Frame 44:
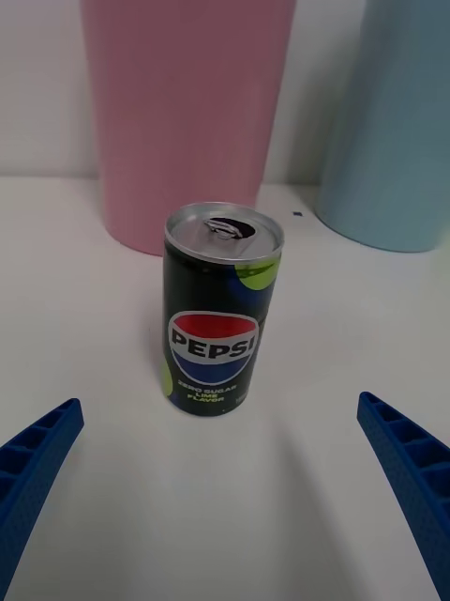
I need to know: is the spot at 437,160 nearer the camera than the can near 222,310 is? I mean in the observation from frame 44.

no

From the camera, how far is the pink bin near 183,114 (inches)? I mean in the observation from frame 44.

9.9

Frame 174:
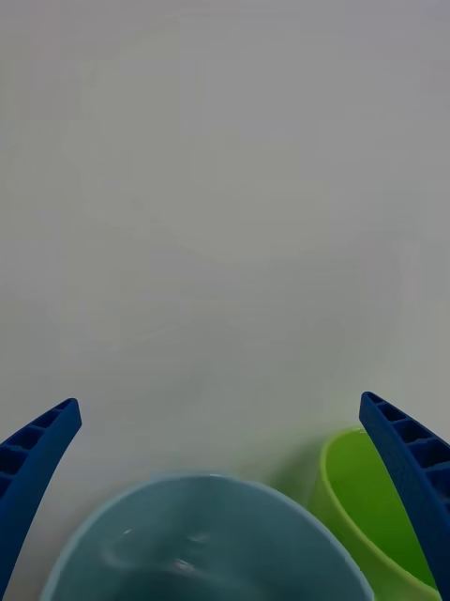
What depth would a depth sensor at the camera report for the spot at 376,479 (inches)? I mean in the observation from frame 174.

13.9

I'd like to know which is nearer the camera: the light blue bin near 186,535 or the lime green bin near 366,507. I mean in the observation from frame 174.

light blue bin

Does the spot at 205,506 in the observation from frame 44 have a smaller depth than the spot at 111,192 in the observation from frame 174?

yes

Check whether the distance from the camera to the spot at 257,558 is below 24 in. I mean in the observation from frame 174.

yes

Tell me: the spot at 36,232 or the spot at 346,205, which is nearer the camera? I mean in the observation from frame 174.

spot at 36,232

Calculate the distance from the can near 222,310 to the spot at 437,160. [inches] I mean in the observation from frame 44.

11.2

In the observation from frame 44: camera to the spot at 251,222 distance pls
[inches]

6.7

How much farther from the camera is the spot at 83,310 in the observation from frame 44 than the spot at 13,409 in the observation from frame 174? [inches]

1.7

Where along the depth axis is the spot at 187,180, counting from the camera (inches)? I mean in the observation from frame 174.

8.4

